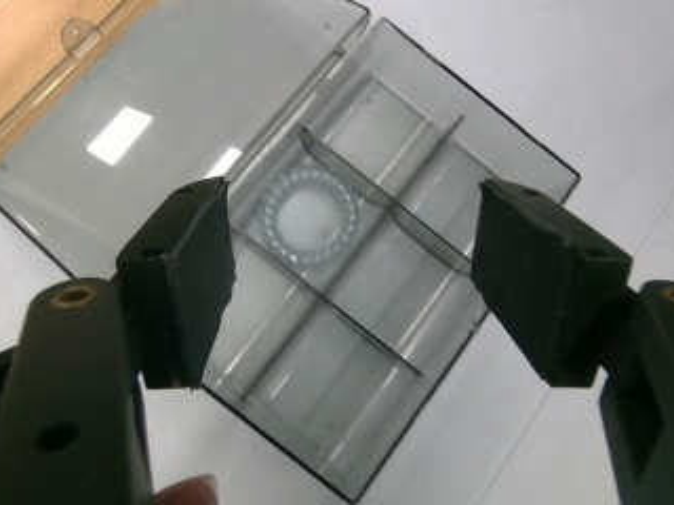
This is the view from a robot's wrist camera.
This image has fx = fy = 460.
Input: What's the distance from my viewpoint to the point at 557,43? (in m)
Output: 0.278m
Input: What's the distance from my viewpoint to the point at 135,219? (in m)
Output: 0.231m
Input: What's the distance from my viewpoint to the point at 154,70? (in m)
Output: 0.242m
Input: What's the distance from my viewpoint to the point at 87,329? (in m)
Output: 0.068m
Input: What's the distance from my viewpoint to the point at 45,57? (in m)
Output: 0.233m
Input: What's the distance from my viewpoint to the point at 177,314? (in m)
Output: 0.079m
